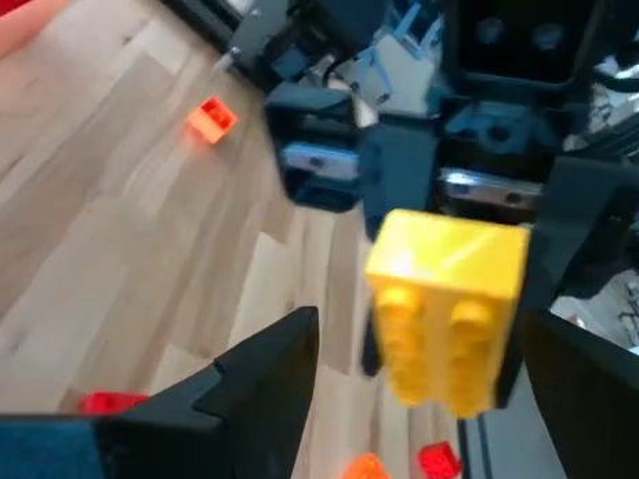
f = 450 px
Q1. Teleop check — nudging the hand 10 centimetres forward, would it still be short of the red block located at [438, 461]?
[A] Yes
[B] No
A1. A

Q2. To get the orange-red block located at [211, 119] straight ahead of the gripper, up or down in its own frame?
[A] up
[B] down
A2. A

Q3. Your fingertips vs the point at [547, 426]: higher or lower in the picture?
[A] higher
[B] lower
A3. A

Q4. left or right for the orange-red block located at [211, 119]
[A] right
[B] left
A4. B

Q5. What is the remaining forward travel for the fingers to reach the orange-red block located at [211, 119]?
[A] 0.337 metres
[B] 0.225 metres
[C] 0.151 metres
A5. A

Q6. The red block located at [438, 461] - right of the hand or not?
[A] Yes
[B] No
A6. A

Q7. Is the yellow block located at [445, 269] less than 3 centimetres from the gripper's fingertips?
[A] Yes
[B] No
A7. A

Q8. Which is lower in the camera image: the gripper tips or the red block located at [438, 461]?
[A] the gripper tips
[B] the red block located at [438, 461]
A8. B

